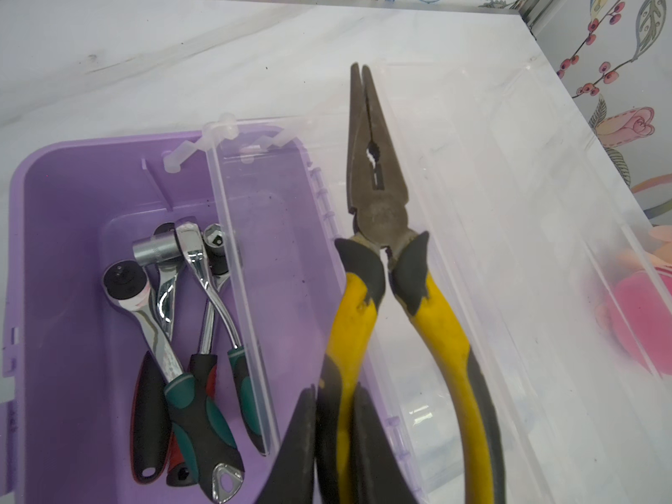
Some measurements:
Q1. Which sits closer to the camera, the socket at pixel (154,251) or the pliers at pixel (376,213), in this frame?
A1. pliers

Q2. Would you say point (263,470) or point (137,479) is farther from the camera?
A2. point (263,470)

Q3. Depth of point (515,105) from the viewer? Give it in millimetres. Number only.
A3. 381

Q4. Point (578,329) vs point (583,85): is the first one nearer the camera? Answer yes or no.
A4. Yes.

